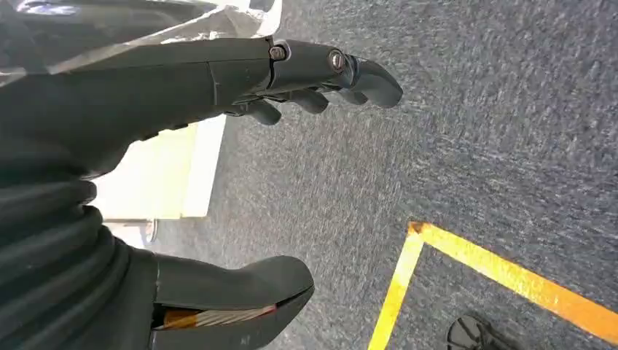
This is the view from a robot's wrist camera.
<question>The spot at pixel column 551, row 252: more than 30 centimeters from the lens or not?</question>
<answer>yes</answer>
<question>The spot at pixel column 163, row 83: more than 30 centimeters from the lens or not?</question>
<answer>no</answer>
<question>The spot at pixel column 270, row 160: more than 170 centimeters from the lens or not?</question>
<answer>no</answer>
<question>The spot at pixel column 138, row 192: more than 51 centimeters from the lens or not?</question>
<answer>yes</answer>
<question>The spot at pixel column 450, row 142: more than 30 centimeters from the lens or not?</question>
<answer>yes</answer>
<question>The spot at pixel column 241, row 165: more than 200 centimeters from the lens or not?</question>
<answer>no</answer>
